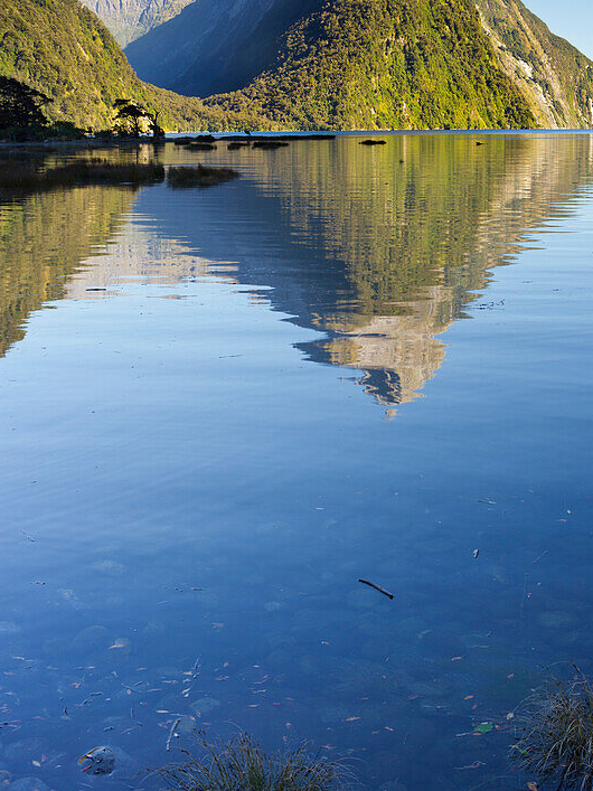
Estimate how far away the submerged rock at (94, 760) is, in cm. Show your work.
Edges: (78, 760), (116, 761)
Real size: about 27.7 cm
Apparent size = sqrt((116 - 78)^2 + (761 - 760)^2) = 38 px
Focal length: about 830 px
Depth = focal length * real size / apparent size = 830 * 27.7 / 38 = 605.0 cm
